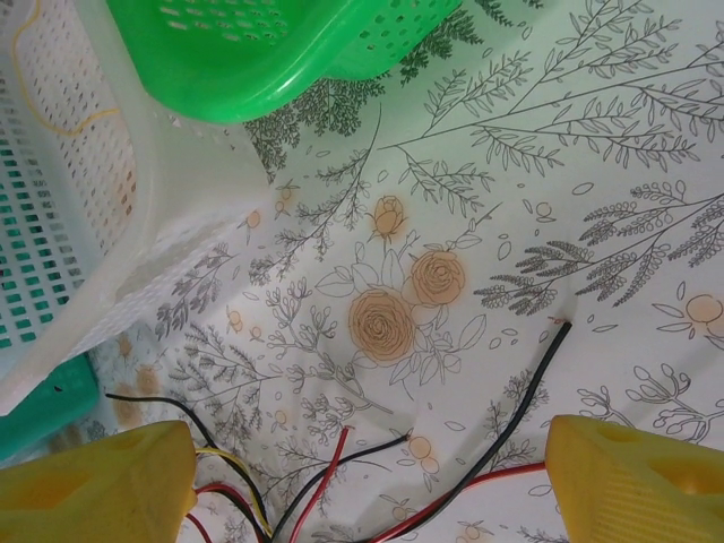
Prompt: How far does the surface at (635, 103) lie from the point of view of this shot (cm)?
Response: 16.4 centimetres or so.

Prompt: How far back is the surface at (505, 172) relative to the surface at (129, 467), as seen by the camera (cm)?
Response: Close to 11.9 centimetres.

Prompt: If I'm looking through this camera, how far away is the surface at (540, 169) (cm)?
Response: The depth is 18.3 centimetres.

